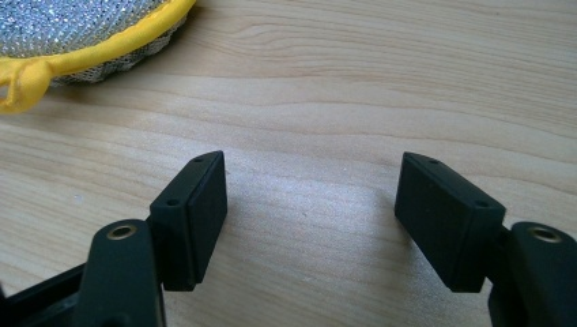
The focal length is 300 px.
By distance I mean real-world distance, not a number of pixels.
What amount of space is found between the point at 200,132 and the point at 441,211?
0.305ft

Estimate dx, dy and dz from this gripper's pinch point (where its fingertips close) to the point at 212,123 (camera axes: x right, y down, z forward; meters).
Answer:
(-0.041, -0.023, 0.013)

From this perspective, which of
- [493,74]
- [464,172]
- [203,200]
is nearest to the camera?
[203,200]

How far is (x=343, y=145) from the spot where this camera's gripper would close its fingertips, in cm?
2.2

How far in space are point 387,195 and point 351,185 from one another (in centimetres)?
1.4

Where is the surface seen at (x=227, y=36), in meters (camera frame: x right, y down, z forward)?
(-0.031, -0.066, 0.152)

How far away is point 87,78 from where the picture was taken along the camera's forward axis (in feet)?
0.416

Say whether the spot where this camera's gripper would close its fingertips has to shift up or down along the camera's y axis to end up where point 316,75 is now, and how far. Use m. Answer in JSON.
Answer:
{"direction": "up", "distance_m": 0.048}

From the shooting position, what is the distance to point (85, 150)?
118mm

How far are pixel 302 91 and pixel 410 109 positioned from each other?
0.048 m

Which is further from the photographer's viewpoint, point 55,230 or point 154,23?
point 154,23

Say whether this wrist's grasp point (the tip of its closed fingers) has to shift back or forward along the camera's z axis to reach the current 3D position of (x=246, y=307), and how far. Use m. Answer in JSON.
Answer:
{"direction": "back", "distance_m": 0.020}

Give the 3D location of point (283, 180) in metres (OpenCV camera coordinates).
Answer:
(-0.002, 0.007, 0.114)

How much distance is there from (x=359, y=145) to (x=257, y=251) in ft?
0.192

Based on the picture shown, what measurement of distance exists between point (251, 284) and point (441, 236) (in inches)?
2.32

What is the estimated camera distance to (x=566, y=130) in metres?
0.127

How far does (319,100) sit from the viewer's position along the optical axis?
13.3 centimetres

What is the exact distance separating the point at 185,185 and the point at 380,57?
0.385ft

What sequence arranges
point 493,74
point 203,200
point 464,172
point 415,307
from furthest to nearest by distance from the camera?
point 493,74 > point 464,172 > point 415,307 > point 203,200

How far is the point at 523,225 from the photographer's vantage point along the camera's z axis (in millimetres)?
62

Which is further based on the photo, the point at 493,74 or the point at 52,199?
the point at 493,74

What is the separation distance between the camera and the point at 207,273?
0.321 ft

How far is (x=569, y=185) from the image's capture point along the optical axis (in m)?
0.115

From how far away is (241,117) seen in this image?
12.7 cm

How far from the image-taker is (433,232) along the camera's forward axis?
0.246 feet

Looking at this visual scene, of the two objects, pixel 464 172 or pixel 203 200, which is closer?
pixel 203 200

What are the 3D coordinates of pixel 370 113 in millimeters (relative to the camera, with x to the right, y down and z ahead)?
(36, -22, 129)
